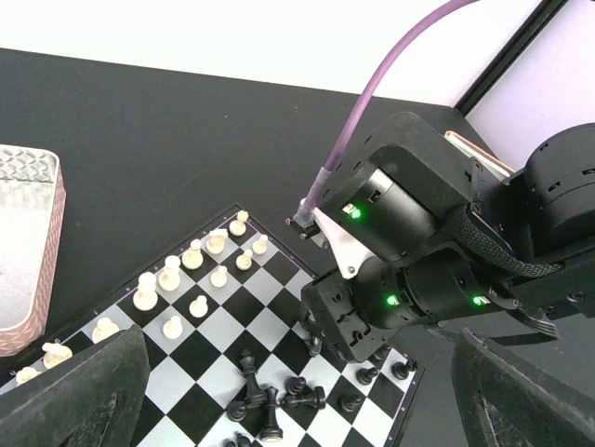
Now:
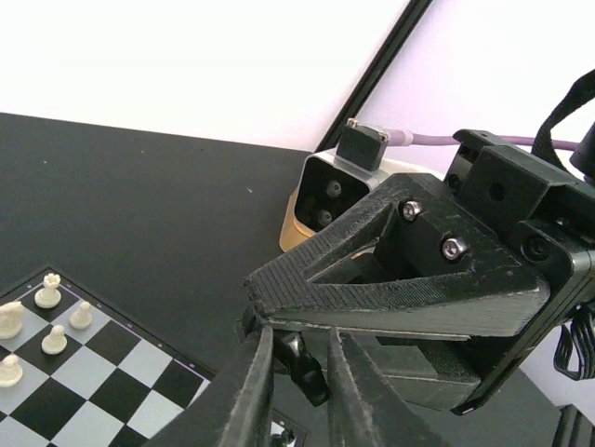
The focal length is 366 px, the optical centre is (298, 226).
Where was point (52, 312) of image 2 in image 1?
[240, 239]
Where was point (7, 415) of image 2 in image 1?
[220, 305]
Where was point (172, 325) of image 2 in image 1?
[321, 261]
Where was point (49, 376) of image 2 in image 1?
[241, 285]
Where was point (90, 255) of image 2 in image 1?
[261, 197]
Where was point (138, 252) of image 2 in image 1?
[295, 198]
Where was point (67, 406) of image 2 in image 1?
[253, 307]
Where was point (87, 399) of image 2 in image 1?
[266, 306]
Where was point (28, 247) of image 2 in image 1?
[220, 187]
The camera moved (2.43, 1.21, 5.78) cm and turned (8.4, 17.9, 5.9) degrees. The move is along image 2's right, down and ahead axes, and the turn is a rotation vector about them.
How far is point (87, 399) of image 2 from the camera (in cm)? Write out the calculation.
Same point in image 1: (266, 306)
Lens distortion: small
With the camera's turn undone = (266, 306) rotated by (-8.4, -17.9, -5.9) degrees = (152, 384)
Disparity in x = 152 − 87 = 65 px
Pixels from centre = 152 − 298 = -146 px
Depth = (focal length × move right − pixels from centre × move ahead) / disparity = (366 × 2.43 − (-146) × 5.78) / 65 = (889.38 − (-843.88)) / 65 = 1733.26 / 65 = 26.7 cm
